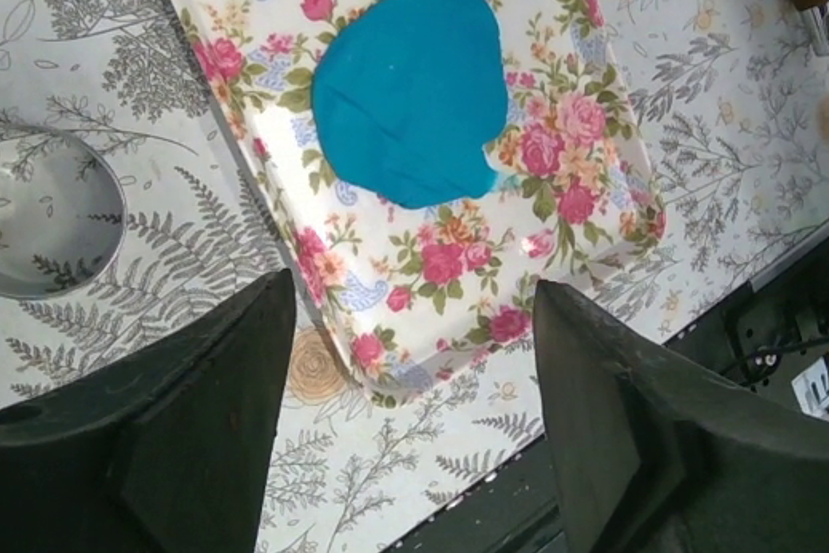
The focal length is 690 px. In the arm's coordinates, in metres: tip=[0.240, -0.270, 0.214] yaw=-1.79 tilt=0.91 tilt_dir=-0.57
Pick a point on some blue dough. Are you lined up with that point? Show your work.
Blue dough: at (411, 91)
Spot straight below the gripper: (247, 235)
Error right in the picture ≈ 0.082 m
Error up in the picture ≈ 0.073 m
Picture right, in the arm's axes = (cos(yaw), sin(yaw)) = (cos(-1.79), sin(-1.79)) = (-0.217, -0.976)
Picture up, in the arm's axes = (-sin(yaw), cos(yaw)) = (0.976, -0.217)
Move = error right × picture right + error up × picture up = 0.082 × (-0.217, -0.976) + 0.073 × (0.976, -0.217) = (0.053, -0.096) m
Goal = tip + move = (0.240, -0.270) + (0.053, -0.096) = (0.293, -0.366) m
Length of the move = √(0.053² + (-0.096)²) = 0.110 m
Lined up (within 0.02 m)? 0.110 ≥ 0.02, so no
